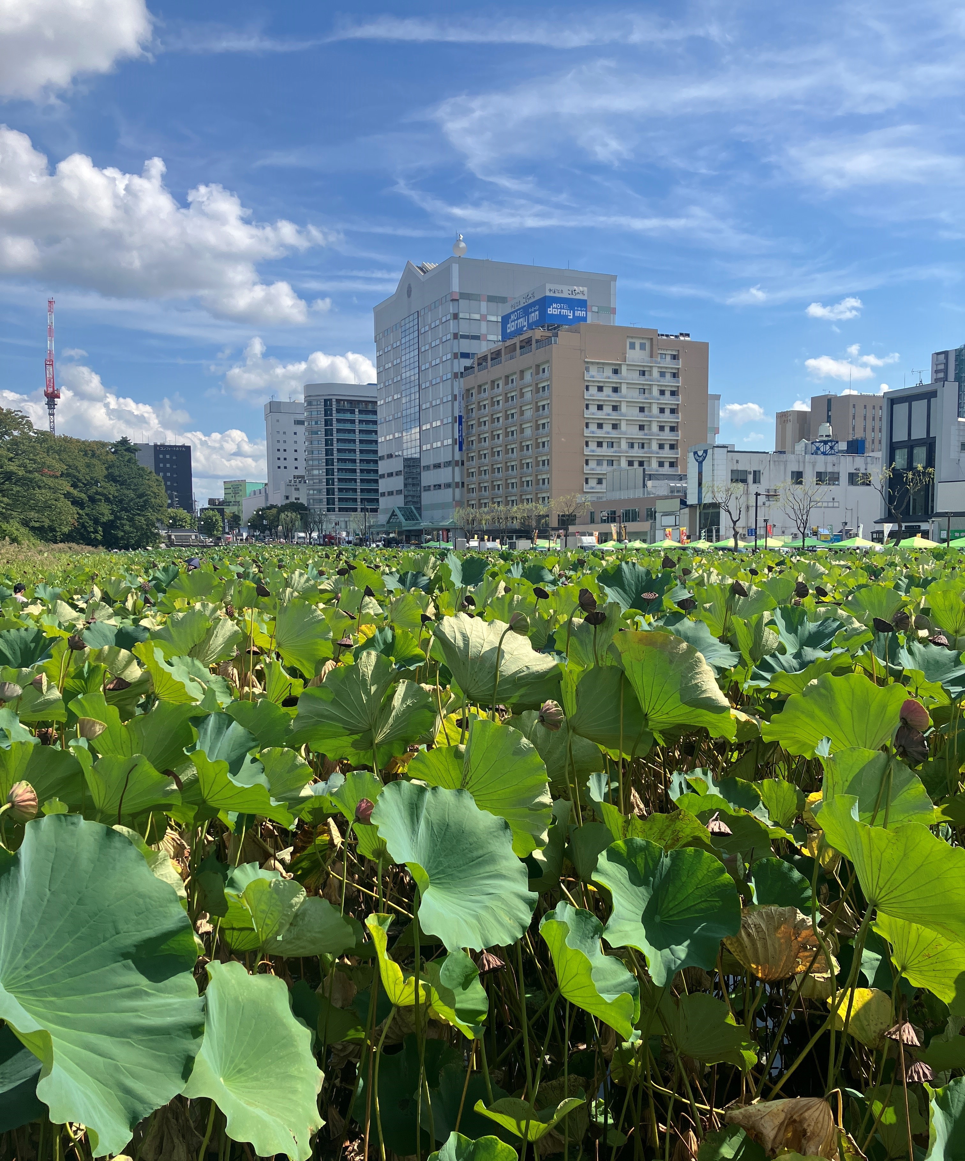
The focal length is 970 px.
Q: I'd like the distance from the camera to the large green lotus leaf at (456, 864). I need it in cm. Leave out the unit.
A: 227.4
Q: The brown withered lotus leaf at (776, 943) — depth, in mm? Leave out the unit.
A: 2279
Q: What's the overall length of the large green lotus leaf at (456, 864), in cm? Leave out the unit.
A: 46.4
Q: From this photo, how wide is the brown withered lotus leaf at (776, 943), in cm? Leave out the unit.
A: 23.3
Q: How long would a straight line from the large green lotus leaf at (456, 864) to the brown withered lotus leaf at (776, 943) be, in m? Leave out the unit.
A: 0.770
